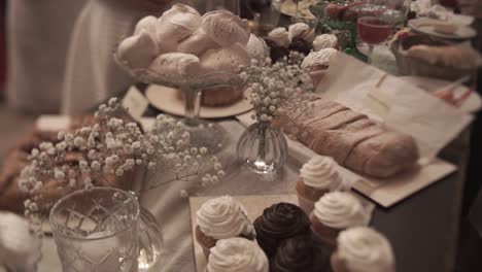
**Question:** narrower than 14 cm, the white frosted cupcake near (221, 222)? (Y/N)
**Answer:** Y

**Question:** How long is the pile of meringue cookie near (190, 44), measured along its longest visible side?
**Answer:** Approx. 22 cm

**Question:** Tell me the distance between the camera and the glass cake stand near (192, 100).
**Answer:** Approx. 156 cm

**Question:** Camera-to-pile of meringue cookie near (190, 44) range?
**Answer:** Approx. 133 cm

